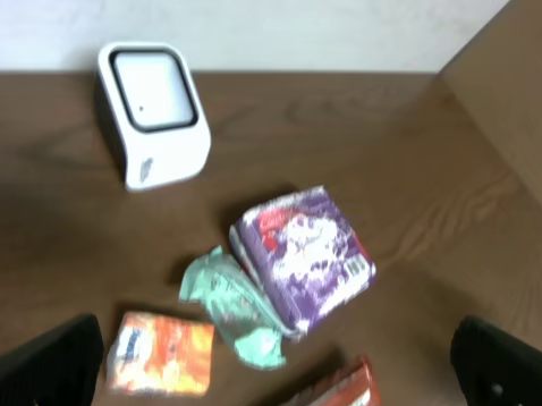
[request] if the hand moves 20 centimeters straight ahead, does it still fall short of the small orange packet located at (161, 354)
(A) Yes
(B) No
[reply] B
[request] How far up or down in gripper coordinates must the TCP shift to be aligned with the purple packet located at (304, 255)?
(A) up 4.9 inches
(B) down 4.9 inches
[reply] B
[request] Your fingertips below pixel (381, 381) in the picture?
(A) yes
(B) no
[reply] B
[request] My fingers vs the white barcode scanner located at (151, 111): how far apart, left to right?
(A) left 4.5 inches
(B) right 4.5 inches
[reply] A
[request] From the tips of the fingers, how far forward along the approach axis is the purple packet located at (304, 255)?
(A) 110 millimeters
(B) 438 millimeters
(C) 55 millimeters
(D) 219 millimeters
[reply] D
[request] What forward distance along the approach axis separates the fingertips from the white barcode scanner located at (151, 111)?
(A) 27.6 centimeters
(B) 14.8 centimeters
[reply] A
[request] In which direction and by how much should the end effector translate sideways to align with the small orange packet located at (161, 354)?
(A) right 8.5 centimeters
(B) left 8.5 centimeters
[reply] B
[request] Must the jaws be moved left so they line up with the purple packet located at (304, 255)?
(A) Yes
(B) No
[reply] B
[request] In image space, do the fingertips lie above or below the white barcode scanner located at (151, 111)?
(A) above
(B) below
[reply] B
